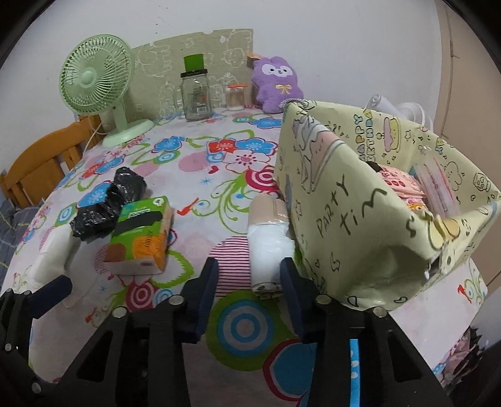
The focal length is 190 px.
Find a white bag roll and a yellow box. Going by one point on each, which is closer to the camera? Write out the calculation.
White bag roll: pixel (269, 247), depth: about 13.5 cm
Yellow box: pixel (359, 219), depth: about 5.6 cm
Comparison: 5.6 < 13.5
Closer to the camera: yellow box
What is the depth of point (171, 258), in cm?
15.1
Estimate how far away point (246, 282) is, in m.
0.135
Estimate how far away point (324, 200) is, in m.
0.083
